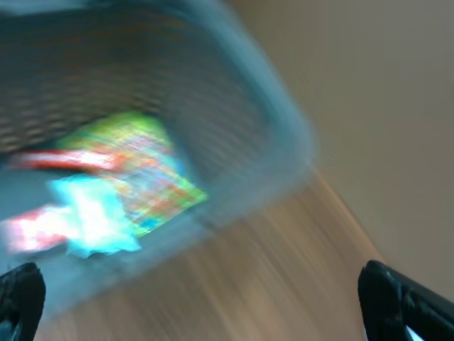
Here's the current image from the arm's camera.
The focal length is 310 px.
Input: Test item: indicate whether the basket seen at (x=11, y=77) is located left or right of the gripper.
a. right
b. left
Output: b. left
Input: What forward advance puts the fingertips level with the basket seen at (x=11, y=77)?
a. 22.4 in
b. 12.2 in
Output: b. 12.2 in
